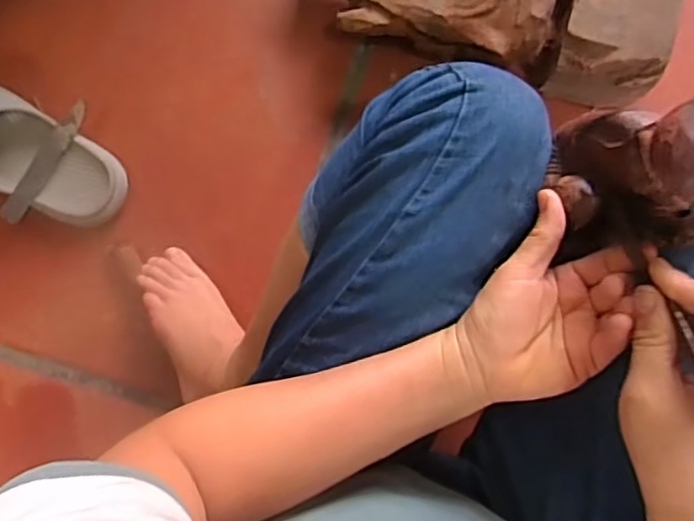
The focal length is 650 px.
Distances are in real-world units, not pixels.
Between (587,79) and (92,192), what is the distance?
0.510 metres

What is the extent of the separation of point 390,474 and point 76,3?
0.595m

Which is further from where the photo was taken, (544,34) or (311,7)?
(311,7)

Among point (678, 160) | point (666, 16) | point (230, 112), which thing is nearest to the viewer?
point (678, 160)

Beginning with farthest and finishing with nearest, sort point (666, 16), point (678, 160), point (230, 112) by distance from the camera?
point (230, 112)
point (666, 16)
point (678, 160)

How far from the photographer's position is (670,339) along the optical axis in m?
0.319

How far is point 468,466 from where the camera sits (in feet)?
1.529

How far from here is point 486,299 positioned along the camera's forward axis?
39.0 cm

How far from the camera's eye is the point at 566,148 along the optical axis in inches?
16.09

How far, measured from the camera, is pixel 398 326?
16.25 inches

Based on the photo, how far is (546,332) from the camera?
1.289 feet

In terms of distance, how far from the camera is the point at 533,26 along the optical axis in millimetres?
646

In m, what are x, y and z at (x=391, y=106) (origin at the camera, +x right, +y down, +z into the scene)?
(0.029, -0.100, 0.431)

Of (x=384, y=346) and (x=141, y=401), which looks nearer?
(x=384, y=346)

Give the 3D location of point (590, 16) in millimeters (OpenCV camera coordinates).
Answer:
(232, -232, 634)

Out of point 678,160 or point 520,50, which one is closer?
point 678,160

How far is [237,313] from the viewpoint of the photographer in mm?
668

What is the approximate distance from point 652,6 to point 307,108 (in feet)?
1.141

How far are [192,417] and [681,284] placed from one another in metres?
0.276

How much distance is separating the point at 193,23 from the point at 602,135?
19.64 inches

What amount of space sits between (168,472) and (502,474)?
0.798ft

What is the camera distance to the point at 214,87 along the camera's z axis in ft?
2.343

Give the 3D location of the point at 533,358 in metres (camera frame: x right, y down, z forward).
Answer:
(0.112, 0.059, 0.386)
